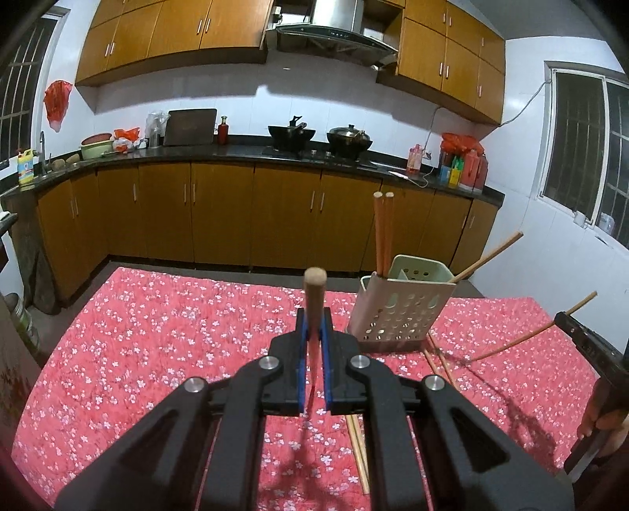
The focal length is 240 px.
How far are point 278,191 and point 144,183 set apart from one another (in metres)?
0.872

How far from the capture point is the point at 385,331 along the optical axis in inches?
13.33

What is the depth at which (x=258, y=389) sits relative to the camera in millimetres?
65

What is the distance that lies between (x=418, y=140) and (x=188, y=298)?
2.161 metres

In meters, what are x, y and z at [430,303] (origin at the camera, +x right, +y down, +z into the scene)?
(0.170, 0.068, 0.317)

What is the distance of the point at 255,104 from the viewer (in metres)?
1.557

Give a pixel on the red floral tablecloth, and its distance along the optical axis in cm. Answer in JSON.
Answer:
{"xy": [157, 346], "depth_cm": 28.7}

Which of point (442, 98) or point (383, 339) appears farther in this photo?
point (442, 98)

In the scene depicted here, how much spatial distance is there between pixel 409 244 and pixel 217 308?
5.050ft

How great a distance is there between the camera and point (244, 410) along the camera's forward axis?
0.182ft

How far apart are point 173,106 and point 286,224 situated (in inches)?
55.46

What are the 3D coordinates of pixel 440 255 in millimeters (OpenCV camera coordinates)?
(1009, -7, 1742)

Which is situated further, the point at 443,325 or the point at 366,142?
the point at 366,142

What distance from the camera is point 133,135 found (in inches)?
54.95

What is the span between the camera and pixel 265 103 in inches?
61.61

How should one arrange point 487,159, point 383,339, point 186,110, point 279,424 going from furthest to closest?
point 487,159 > point 186,110 > point 383,339 > point 279,424

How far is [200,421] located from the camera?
2.07 inches

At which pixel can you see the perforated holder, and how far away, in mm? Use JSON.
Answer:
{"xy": [397, 307], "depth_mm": 311}

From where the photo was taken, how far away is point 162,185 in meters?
1.217
